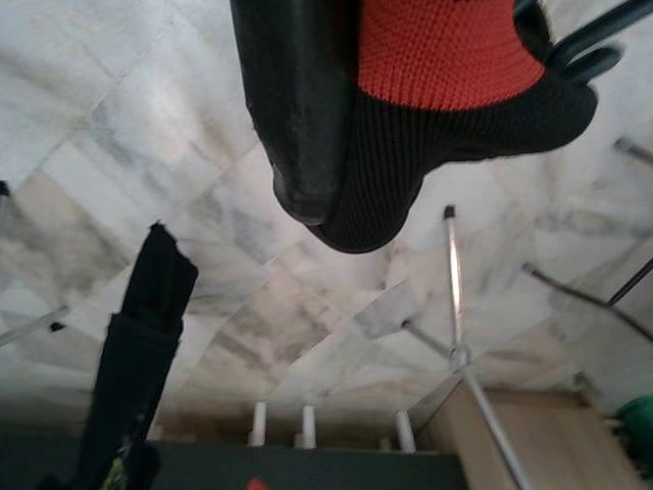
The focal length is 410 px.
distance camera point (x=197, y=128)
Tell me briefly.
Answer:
The camera sees point (x=197, y=128) at a depth of 85.6 centimetres.
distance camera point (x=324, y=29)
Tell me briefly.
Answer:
The camera sees point (x=324, y=29) at a depth of 6.8 centimetres.
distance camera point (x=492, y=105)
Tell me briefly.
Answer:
The camera sees point (x=492, y=105) at a depth of 6.4 centimetres.
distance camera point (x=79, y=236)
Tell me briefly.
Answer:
The camera sees point (x=79, y=236) at a depth of 100.7 centimetres.
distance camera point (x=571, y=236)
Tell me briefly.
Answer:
The camera sees point (x=571, y=236) at a depth of 109.3 centimetres.
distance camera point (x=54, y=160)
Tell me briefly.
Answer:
The camera sees point (x=54, y=160) at a depth of 87.9 centimetres.
